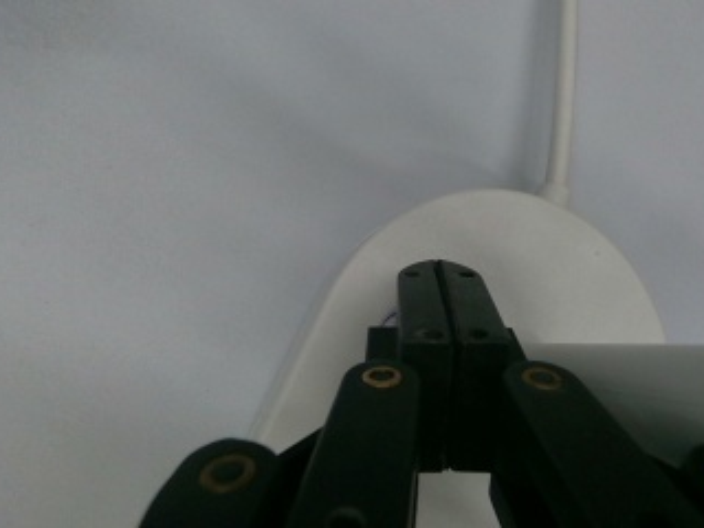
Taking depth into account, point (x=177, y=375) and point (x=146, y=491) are 29 mm apart.
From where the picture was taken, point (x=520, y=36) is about 166 mm away.
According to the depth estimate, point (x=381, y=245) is 114 mm from the camera.
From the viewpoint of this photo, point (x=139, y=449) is 123 mm away.
